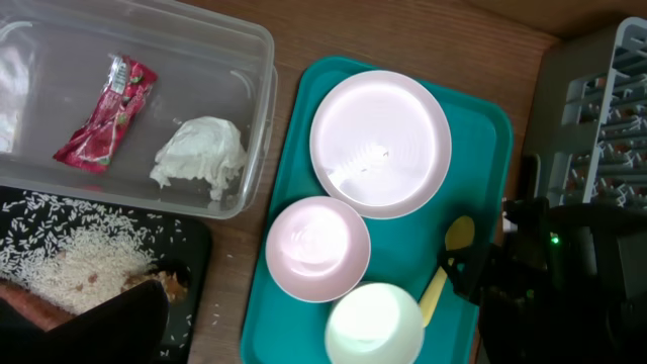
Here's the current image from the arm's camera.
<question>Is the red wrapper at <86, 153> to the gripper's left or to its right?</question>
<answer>Left, I think.</answer>
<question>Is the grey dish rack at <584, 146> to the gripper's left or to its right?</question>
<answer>Right, I think.</answer>
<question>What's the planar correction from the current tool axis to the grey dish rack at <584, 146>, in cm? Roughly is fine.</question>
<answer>Move 31 cm right and 6 cm down.</answer>
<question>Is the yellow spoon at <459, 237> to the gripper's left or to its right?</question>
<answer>Right, I think.</answer>
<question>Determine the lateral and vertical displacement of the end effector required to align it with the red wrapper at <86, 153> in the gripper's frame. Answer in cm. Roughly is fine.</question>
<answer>Move 26 cm left and 5 cm down.</answer>
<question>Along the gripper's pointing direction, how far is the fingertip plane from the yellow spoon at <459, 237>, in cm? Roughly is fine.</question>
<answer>Approx. 30 cm.</answer>
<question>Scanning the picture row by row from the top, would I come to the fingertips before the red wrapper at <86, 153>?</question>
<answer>No.</answer>
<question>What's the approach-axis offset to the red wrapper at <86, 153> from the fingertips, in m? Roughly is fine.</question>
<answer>I'd say 0.26 m.</answer>
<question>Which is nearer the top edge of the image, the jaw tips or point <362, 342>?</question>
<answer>The jaw tips are closer to the top edge than point <362, 342>.</answer>
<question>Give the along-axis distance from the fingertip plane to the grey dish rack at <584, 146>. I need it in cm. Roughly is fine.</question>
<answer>The grey dish rack at <584, 146>: 30 cm.</answer>
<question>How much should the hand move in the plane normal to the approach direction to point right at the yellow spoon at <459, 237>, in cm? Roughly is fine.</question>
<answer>It's 18 cm right and 19 cm down.</answer>
